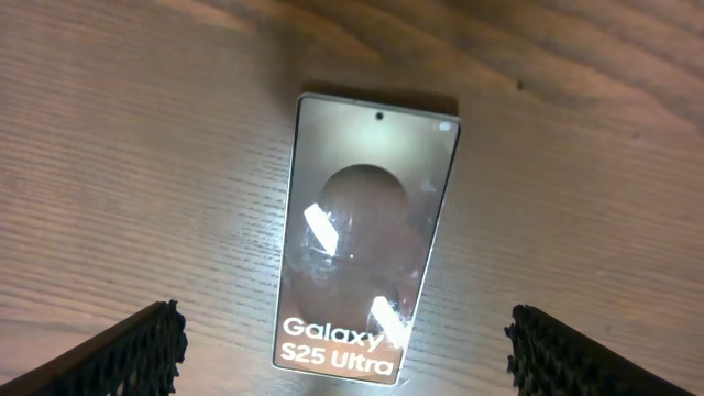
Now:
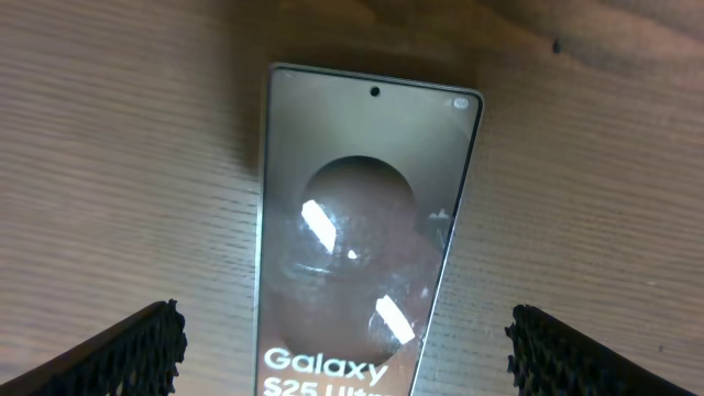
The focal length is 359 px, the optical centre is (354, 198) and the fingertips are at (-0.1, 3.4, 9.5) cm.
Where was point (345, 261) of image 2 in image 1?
[351, 247]
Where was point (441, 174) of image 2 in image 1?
[428, 180]
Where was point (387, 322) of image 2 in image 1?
[384, 299]
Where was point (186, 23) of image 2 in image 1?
[236, 60]
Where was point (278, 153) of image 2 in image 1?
[303, 160]
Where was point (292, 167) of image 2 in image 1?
[313, 172]
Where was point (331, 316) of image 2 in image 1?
[339, 292]
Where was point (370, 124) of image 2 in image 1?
[374, 141]
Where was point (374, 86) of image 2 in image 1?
[379, 112]
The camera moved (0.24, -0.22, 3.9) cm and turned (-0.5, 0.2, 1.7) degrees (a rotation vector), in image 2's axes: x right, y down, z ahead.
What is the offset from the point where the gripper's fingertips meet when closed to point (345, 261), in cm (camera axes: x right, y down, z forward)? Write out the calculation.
Same point in image 1: (351, 247)
Lens distortion: small
Corrected for the turn = (351, 247) rotated by (0.5, -0.2, -1.7) degrees = (351, 244)
Disparity in y = 244 - 261 = -17 px
Pixels from centre = 244 - 198 = 46 px
Depth = (focal length · move down - pixels from centre · move ahead) / disparity = (359 · (-0.22) - 46 · 3.9) / (-17) = (-78.98 - 179.4) / (-17) = -258.38 / (-17) = 15.2 cm
Right of the camera = (x - centre x) · depth / focal length = (345 - 354) · 15.2 / 359 = -0.4 cm
Down from the camera = (y - centre y) · depth / focal length = (261 - 198) · 15.2 / 359 = 2.7 cm
From the fingertips = (right, down, depth) - fingertips = (-0.4, 2.7, 15.2) - (-0.1, 3.4, 9.5) = (-0.3, -0.7, 5.7) cm
Would closing now pinch that exact spot? no
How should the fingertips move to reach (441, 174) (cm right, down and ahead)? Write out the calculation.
Same point in image 1: (428, 180)
Lens distortion: small
Corrected for the turn = (428, 180) rotated by (0.5, -0.2, -1.7) degrees = (426, 175)
Disparity in x = 426 - 441 = -15 px
Pixels from centre = 426 - 354 = 72 px
Depth = (focal length · move right - pixels from centre · move ahead) / disparity = (359 · 0.24 - 72 · 3.9) / (-15) = (86.16 - 280.8) / (-15) = -194.64 / (-15) = 13.0 cm
Right of the camera = (x - centre x) · depth / focal length = (441 - 354) · 13.0 / 359 = 3.2 cm
Down from the camera = (y - centre y) · depth / focal length = (174 - 198) · 13.0 / 359 = -0.9 cm
From the fingertips = (right, down, depth) - fingertips = (3.2, -0.9, 13.0) - (-0.1, 3.4, 9.5) = (3.3, -4.3, 3.5) cm
Would closing now pinch that exact spot? no
